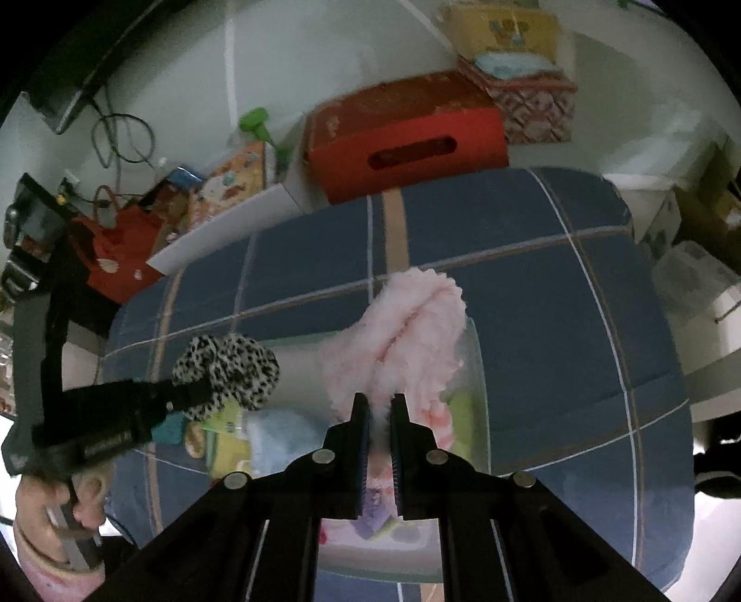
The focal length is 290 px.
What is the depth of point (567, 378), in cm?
21.4
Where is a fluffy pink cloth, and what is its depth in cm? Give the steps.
Pixel: (399, 346)
Edges: (324, 383), (440, 394)
Size in the image = √((440 - 324)² + (394 - 383)²) = 117 px
True size ≈ 6.1 cm
Distance from the camera = focal length × true size / size in the image = 290 × 6.1 / 117 = 15.1 cm
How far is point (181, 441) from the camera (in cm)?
32.7
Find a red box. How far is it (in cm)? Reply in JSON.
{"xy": [402, 132], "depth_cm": 38.2}
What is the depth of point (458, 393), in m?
0.241
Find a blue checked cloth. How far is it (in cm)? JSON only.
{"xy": [585, 385], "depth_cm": 20.5}
